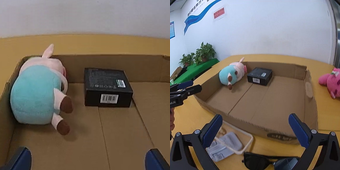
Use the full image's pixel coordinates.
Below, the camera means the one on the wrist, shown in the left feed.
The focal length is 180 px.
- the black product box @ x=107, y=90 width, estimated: 10.3 centimeters
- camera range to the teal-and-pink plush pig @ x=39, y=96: 27.8 centimeters
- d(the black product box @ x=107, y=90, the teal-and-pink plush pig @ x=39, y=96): 14.4 centimeters
